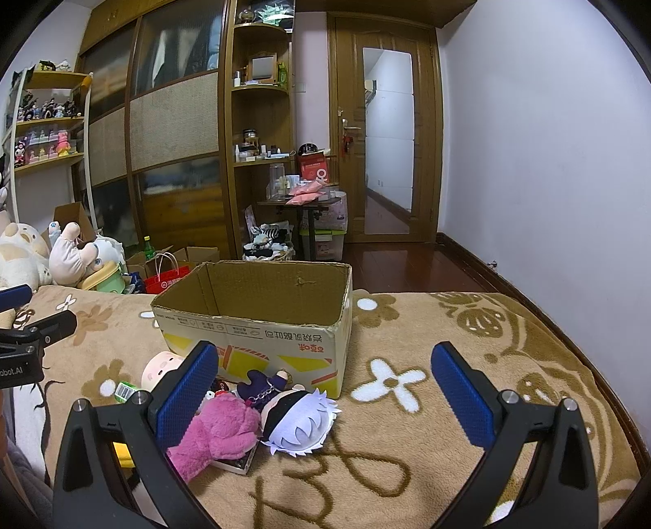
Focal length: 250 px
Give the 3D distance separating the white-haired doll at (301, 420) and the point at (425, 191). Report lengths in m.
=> 2.06 m
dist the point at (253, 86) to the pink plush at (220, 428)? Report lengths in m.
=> 1.41 m
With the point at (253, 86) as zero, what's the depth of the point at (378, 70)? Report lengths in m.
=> 0.48 m
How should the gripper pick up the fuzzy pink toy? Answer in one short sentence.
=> Close the jaws gently around its soft body and lift it slowly.
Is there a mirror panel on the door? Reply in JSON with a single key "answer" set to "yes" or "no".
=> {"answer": "yes"}
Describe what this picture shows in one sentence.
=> A bedroom seen from a bed with a flowered blanket, where an open cardboard box and several plush toys sit in front of gripper jaws, with shelves, a wardrobe and a wooden door behind.
